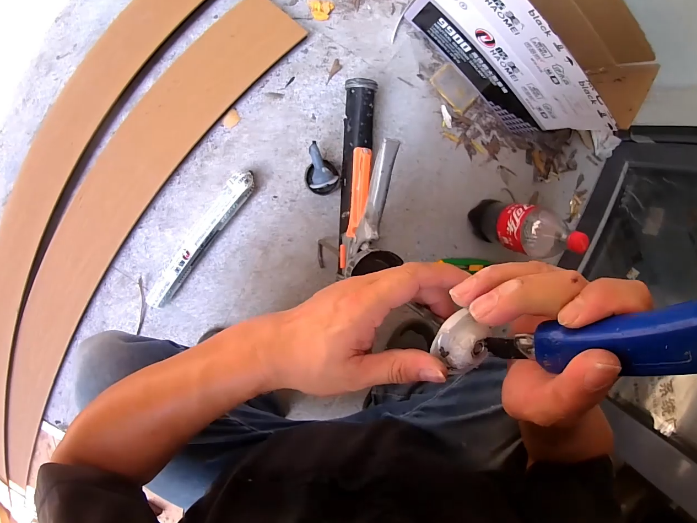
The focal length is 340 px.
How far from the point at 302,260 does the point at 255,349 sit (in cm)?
42.5

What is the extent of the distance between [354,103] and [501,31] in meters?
0.284

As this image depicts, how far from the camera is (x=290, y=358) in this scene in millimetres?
222

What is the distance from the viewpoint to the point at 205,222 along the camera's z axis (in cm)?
56.2

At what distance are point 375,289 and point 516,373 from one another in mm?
102

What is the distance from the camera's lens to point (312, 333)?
0.715ft

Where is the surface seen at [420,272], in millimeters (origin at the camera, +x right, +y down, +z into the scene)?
(46, 7, 216)

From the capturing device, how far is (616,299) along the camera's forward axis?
0.112 metres

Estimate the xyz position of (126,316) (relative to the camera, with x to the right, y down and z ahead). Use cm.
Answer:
(-46.7, 11.8, 60.0)

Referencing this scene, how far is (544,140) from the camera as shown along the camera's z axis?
0.672 metres

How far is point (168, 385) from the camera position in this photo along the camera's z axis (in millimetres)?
215

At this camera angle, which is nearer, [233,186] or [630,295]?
[630,295]

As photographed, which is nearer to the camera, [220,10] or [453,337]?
[453,337]

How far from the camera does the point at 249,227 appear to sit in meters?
0.615

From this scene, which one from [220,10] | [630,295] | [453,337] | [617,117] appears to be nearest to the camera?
[630,295]

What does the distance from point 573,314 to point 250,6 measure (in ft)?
2.215

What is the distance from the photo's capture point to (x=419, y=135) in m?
0.640

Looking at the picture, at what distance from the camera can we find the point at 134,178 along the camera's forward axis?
522 millimetres

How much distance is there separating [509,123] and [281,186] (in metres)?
0.512

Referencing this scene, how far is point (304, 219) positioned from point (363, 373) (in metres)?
0.454

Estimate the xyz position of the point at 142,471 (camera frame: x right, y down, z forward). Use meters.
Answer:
(-0.184, 0.185, 0.216)

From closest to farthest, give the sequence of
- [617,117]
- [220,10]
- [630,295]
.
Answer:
[630,295] < [617,117] < [220,10]
